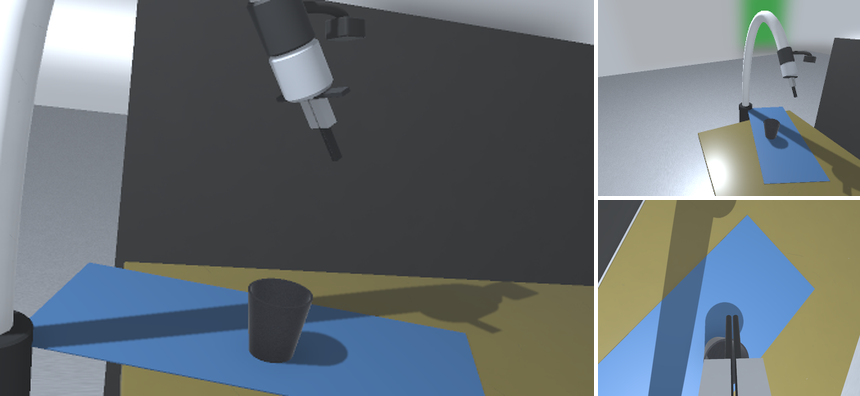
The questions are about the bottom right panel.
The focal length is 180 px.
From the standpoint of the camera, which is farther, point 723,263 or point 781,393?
point 781,393

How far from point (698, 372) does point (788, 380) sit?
0.21 m

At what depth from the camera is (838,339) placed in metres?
0.45

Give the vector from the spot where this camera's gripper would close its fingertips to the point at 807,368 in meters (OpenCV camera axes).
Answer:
(0.183, 0.150, 0.282)

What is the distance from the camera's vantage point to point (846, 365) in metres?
0.45

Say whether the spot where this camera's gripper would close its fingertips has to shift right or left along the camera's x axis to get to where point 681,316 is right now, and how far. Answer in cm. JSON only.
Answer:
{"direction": "left", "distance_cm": 9.6}

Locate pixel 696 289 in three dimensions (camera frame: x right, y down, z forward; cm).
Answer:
(-6.5, -1.8, 36.2)

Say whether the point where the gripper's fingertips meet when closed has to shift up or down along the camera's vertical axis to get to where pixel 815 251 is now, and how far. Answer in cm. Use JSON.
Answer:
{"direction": "up", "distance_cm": 13.1}

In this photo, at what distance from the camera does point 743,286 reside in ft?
1.27

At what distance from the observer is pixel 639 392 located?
0.33 m

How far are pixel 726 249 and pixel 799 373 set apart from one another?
32.7cm

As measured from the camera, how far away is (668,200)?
0.35 metres

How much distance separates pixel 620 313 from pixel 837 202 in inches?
22.13

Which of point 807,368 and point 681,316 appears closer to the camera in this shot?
point 681,316

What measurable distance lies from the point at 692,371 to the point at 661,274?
7.89 inches

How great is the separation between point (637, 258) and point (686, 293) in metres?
0.11

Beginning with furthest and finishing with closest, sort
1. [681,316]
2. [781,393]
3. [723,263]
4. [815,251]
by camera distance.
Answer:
[815,251] → [781,393] → [723,263] → [681,316]

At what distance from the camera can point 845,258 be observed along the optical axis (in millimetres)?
462

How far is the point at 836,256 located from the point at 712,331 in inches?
14.19

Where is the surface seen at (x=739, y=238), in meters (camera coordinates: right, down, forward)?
(0.022, -0.127, 0.388)

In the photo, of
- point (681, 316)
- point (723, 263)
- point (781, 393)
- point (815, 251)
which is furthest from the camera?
point (815, 251)

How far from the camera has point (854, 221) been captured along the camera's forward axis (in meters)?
0.47

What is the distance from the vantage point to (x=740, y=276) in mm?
387

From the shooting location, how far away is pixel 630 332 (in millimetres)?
330

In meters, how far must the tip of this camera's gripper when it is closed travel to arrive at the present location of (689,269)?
0.24

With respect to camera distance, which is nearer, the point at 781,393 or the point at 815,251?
the point at 781,393

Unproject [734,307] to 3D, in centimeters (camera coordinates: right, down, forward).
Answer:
(1.2, 2.0, 38.1)
